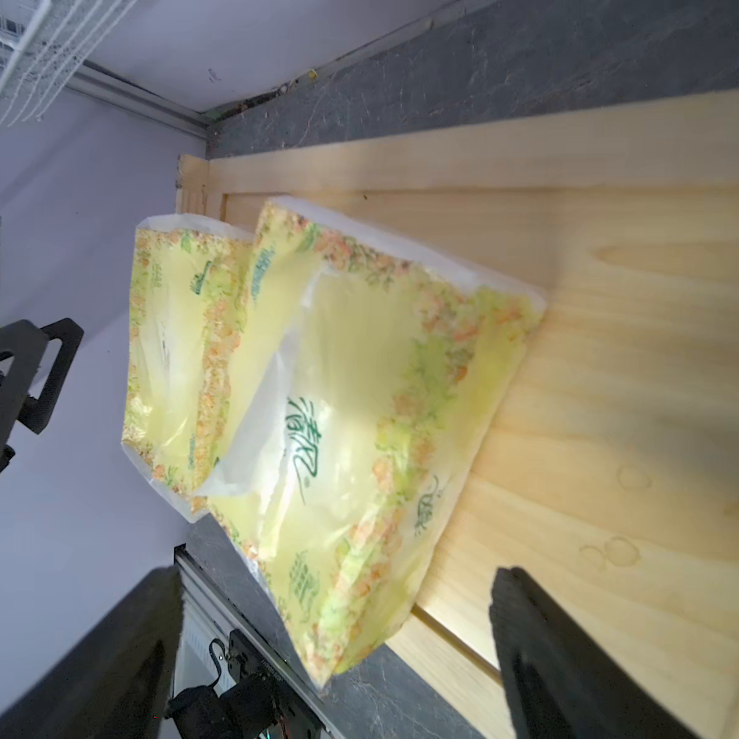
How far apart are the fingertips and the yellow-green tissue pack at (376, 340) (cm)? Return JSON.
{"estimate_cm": 6.1}
